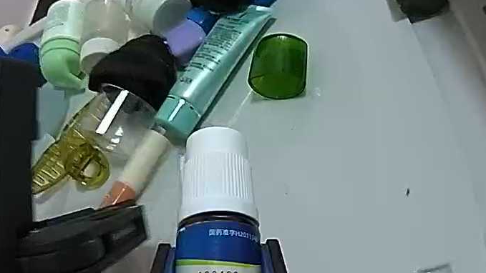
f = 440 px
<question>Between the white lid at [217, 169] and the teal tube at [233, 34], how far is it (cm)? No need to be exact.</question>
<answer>21 centimetres</answer>
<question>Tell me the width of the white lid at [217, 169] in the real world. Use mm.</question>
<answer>20 millimetres</answer>
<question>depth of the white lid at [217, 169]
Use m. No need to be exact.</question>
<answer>0.13 metres</answer>
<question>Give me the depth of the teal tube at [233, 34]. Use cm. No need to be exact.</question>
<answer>31 centimetres</answer>
